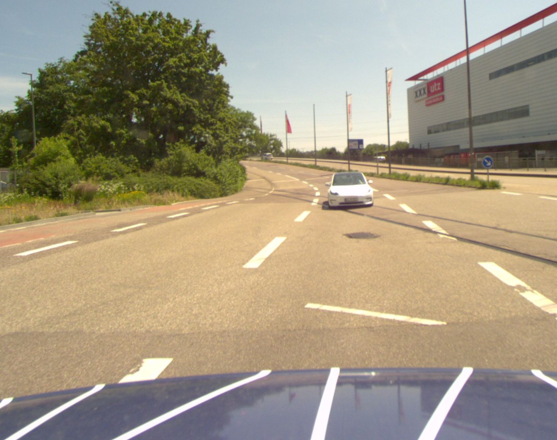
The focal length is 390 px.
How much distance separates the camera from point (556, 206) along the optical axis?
11852 mm

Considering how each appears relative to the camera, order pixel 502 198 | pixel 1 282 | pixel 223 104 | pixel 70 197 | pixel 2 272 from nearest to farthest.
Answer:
1. pixel 1 282
2. pixel 2 272
3. pixel 502 198
4. pixel 70 197
5. pixel 223 104

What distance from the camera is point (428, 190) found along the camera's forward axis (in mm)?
21361

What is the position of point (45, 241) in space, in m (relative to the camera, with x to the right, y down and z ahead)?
(-5.82, 0.46, 11.18)

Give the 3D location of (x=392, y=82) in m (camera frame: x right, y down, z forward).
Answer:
(11.60, -13.93, 37.26)

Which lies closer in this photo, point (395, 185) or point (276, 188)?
point (395, 185)

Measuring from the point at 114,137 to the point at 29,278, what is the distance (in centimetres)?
2100

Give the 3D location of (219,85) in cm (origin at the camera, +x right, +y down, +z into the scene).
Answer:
(-443, -1064, 3083)

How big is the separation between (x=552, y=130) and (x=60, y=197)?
80.1 m

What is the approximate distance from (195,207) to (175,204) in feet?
11.1

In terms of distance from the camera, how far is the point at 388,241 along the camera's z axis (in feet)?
28.1

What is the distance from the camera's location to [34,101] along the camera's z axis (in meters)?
51.7

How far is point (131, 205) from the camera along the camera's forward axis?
20619 millimetres

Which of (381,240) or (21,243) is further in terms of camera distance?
(21,243)

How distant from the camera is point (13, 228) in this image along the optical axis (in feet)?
44.2

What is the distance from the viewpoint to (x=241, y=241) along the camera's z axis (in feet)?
32.1

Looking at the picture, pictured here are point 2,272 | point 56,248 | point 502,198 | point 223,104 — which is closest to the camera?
point 2,272

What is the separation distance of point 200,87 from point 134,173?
7.65m

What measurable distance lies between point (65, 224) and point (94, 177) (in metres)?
10.1

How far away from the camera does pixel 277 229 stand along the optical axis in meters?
11.7

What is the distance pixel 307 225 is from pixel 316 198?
32.7 ft

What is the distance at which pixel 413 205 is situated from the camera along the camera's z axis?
49.4 ft

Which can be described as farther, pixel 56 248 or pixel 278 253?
pixel 56 248
